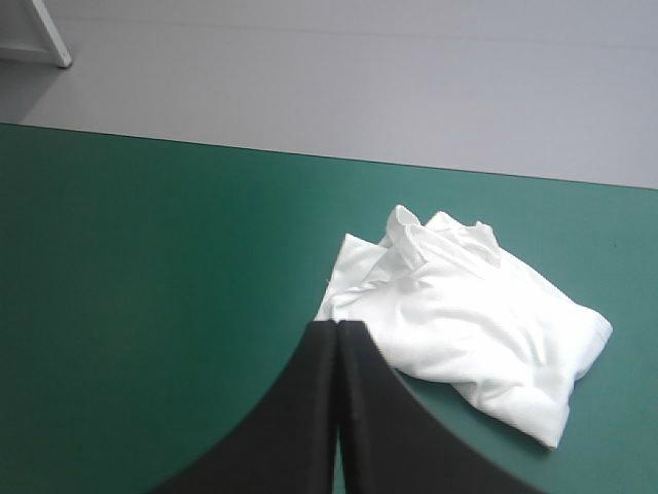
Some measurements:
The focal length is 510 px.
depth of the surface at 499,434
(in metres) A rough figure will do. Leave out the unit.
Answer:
0.48
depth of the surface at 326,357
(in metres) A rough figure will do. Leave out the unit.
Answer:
0.10
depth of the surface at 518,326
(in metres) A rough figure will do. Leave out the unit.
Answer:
0.51
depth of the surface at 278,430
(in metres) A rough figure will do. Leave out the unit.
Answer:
0.07
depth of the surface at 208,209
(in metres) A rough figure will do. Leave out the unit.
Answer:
0.68
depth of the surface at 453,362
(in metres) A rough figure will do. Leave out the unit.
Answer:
0.49
